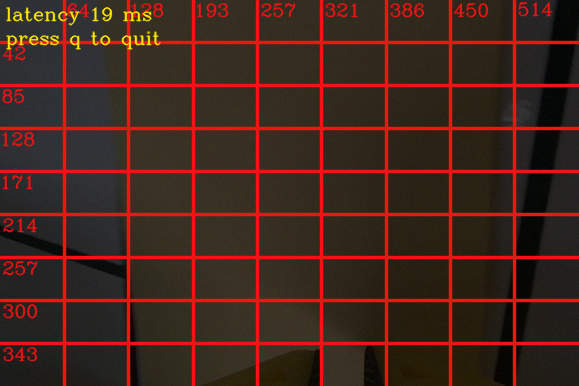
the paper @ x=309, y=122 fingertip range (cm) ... 4.9
